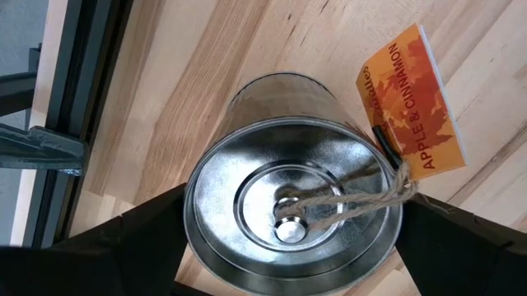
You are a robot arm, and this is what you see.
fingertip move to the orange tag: 3 cm to the right, then 5 cm up, then 1 cm back
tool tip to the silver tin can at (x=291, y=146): 3 cm
